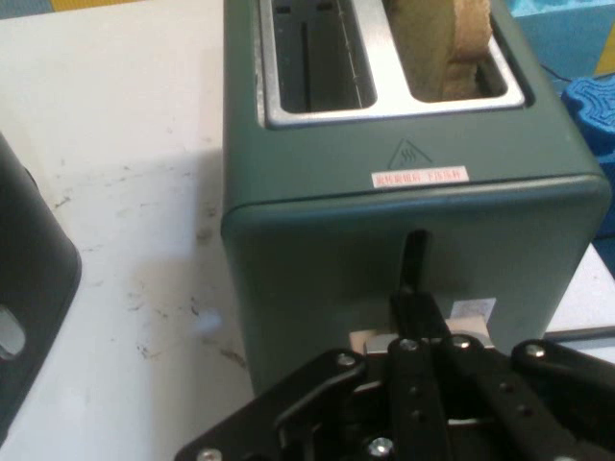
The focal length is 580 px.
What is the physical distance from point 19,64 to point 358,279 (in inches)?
16.83

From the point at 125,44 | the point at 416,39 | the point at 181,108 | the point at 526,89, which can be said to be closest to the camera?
the point at 526,89

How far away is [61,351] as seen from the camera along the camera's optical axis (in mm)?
324

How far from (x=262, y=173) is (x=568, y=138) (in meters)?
0.102

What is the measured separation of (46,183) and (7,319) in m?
0.150

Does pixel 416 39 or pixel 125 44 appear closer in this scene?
pixel 416 39

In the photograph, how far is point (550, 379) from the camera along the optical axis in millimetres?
132

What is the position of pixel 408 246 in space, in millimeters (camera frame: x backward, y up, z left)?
(-193, -6, -33)

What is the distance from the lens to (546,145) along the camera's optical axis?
19.4 cm

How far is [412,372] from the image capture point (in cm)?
12.3

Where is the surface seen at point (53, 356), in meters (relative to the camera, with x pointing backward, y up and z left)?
(-0.322, -0.070, 0.140)

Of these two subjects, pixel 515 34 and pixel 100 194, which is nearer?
pixel 515 34

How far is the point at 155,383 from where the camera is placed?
0.311 meters

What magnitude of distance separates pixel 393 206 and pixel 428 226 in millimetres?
14

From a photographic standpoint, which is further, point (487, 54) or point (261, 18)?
point (261, 18)

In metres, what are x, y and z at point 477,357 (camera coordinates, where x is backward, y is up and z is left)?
(-0.131, -0.029, -0.038)

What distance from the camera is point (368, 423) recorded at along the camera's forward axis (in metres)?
0.138

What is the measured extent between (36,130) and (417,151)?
1.161 ft

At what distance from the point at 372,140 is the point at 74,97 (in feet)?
1.156

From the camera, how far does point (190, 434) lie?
0.961 ft

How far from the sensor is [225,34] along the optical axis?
247mm

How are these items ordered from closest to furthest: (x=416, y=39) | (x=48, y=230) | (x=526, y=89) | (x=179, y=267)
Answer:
(x=526, y=89) < (x=416, y=39) < (x=48, y=230) < (x=179, y=267)

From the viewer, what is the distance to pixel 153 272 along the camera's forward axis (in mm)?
357
